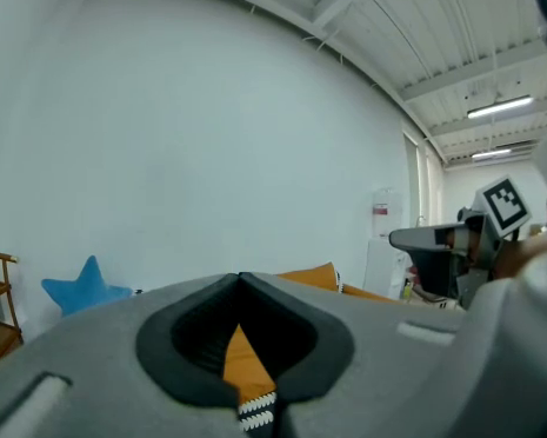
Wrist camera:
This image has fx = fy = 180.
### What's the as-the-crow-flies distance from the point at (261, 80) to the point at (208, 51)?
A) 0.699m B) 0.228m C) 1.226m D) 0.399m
D)

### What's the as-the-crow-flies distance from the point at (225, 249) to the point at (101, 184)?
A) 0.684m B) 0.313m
A)

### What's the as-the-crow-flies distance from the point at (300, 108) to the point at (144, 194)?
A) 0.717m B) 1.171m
B)

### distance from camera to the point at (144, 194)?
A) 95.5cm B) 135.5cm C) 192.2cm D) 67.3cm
D)

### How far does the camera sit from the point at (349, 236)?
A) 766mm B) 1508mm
B)

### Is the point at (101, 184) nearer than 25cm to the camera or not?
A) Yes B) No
B)

